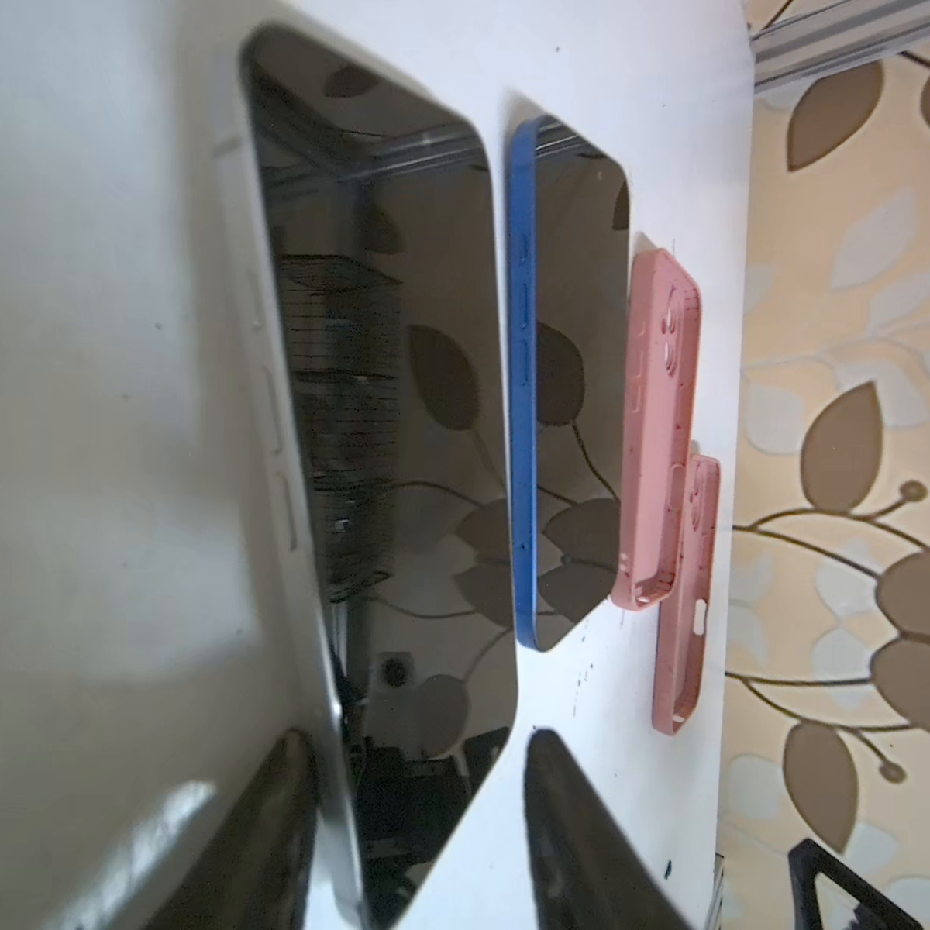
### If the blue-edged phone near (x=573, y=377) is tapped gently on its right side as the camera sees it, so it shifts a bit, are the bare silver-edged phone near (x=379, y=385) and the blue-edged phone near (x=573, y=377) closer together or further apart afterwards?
Closer together.

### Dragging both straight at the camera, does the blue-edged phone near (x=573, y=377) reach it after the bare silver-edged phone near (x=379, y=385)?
Yes.

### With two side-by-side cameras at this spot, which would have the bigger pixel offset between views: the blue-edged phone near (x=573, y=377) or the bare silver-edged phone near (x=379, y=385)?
The bare silver-edged phone.

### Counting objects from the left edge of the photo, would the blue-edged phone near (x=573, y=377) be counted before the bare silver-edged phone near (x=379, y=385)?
No.

